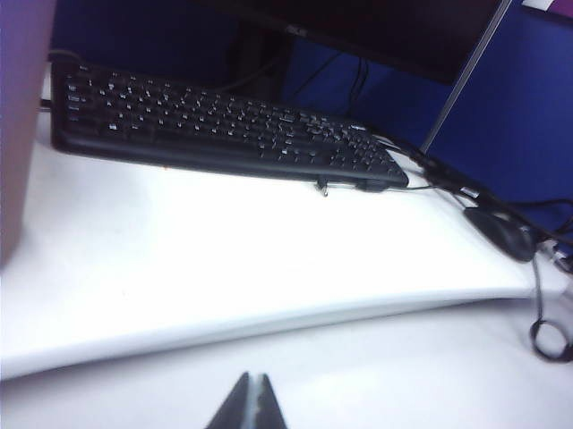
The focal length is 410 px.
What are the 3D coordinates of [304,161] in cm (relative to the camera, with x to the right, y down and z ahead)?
(1.3, -6.5, 48.7)

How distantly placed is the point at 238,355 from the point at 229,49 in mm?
420

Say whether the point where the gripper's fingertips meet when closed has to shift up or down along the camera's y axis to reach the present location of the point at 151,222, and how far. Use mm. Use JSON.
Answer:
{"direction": "up", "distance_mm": 32}

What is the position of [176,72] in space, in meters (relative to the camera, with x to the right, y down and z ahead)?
(-0.168, -0.206, 0.586)

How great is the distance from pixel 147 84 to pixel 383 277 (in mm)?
346

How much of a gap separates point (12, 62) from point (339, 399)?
0.280m

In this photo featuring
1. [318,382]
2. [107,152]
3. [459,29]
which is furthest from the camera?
[459,29]

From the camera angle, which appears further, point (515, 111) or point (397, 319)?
point (515, 111)

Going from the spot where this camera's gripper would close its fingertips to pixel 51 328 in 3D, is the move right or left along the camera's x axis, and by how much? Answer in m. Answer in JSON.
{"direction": "left", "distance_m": 0.119}

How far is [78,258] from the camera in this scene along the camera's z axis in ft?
0.864

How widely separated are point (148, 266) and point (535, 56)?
79.0 centimetres

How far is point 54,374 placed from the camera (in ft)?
0.776

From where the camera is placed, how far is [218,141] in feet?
1.460

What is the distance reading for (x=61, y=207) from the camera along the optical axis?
29.9 centimetres

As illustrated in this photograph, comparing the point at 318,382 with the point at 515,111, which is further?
the point at 515,111

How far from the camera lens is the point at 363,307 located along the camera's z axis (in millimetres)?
345

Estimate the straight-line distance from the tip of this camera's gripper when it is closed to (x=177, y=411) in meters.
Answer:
0.183

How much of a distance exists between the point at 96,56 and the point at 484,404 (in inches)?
23.34

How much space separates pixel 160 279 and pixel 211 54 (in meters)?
0.419

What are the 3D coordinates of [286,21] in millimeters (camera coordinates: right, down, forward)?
(-9, -240, 503)

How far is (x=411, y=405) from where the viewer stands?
317 mm

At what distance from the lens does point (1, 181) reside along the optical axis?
0.194 meters

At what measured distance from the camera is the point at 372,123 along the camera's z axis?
81.9 centimetres

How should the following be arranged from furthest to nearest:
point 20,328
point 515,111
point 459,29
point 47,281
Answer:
point 515,111, point 459,29, point 47,281, point 20,328

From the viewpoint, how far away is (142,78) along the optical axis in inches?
19.04

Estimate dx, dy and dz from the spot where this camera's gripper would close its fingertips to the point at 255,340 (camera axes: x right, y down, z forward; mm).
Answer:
(-20, 58, 218)

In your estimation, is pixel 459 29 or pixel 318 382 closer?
pixel 318 382
